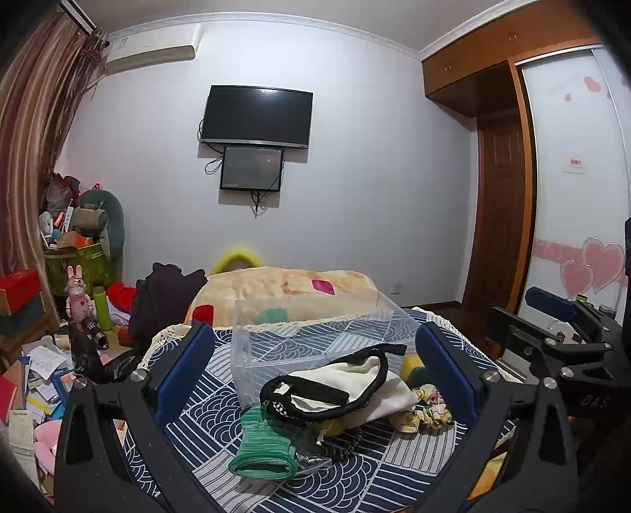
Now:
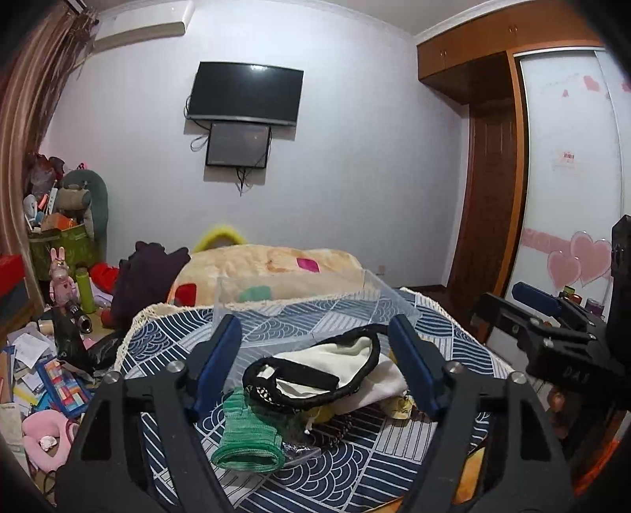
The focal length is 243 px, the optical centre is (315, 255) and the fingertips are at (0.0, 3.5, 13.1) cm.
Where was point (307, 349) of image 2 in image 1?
[321, 368]
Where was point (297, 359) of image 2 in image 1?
[311, 377]
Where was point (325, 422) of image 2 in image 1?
[336, 435]
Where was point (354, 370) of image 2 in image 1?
[364, 386]
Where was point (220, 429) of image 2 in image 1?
[237, 442]
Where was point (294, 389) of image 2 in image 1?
[308, 404]
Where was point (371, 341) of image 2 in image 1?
[379, 360]
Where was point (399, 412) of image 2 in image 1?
[408, 426]
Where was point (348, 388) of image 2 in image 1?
[358, 403]
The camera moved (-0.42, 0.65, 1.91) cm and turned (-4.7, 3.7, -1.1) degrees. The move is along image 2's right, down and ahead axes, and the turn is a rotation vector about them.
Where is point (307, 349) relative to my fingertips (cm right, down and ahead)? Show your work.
Same point in image 1: (321, 368)
Lens distortion: small
Without the rotation = (321, 368) rotated by (4.7, -3.7, 1.1) degrees = (303, 345)
Shift in x = 303 − 307 = -4 px, too small to triangulate
Depth by eye ≈ 22.4 cm
Right of the camera ≈ -0.8 cm
Down from the camera ≈ 9.2 cm
Offset = (right, down, depth) − fingertips = (-0.8, 9.2, 22.4) − (0.0, 3.5, 13.1) = (-0.8, 5.7, 9.3) cm
Is that point where the fingertips would close? no
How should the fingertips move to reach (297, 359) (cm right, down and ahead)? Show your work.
Same point in image 1: (311, 377)
Lens distortion: small
Without the rotation = (311, 377) rotated by (4.7, -3.7, 1.1) degrees = (294, 353)
Shift in y = 353 − 359 = -6 px, too small to triangulate
Depth by eye ≈ 20.7 cm
Right of the camera ≈ -1.7 cm
Down from the camera ≈ 9.5 cm
Offset = (right, down, depth) − fingertips = (-1.7, 9.5, 20.7) − (0.0, 3.5, 13.1) = (-1.7, 6.0, 7.6) cm
Is that point where the fingertips would close? no
